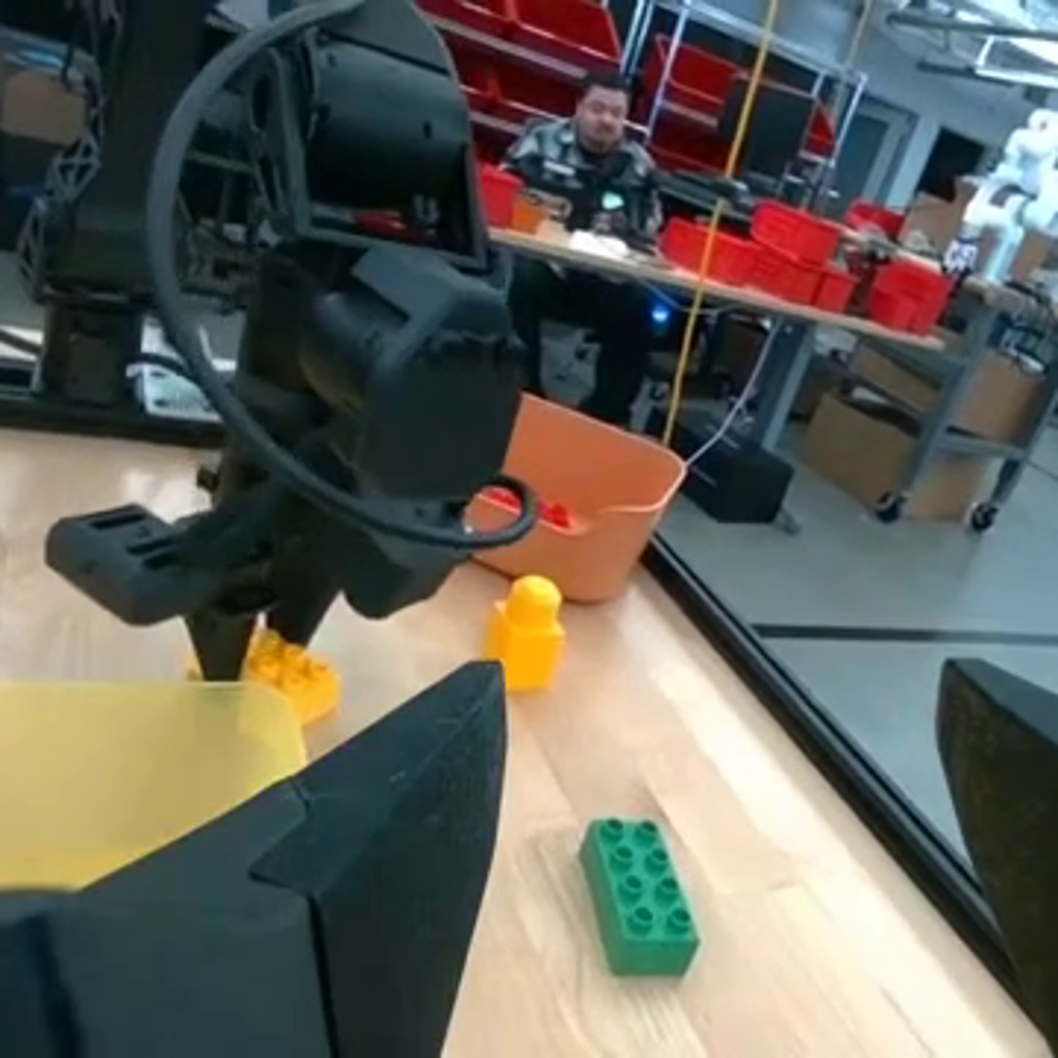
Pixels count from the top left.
[request] Would the green block at 645,921 be narrow enough for fingers opened to 1.7 cm?
[reply] nope
[request] The green block at 645,921 is where the yellow bin at 13,783 has to end up. Which way does it move, left or right?
[reply] right
